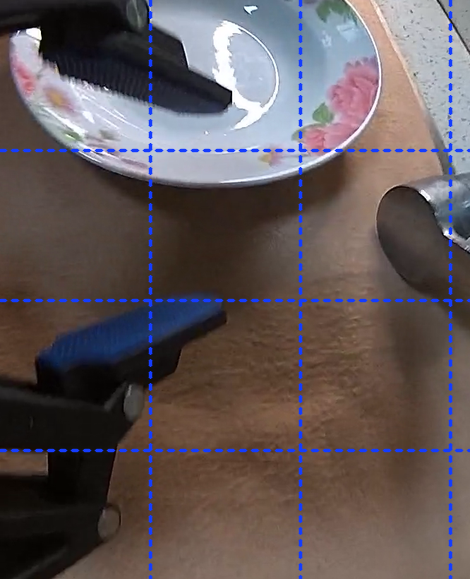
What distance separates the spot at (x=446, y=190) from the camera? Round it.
Around 16 centimeters
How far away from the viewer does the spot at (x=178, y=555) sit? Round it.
Around 14 centimeters
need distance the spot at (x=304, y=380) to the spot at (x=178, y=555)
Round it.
Around 8 centimeters
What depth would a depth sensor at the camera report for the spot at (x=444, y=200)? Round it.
Around 16 centimeters
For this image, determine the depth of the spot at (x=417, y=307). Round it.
Around 18 centimeters
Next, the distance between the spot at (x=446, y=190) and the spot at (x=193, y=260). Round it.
Around 11 centimeters
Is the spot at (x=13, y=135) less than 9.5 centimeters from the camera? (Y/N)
N
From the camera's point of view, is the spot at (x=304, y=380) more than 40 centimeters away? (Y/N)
N
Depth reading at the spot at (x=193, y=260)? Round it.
Around 17 centimeters
